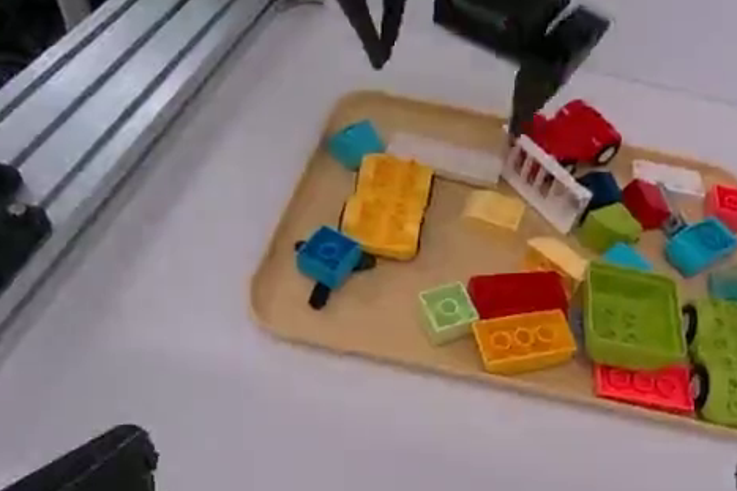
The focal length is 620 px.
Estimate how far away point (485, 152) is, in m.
0.550
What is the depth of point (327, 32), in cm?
65.1
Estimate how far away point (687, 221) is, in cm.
52.8
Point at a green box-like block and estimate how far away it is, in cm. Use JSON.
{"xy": [632, 308], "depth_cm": 43.4}
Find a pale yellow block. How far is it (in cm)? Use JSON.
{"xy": [493, 207], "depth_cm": 48.5}
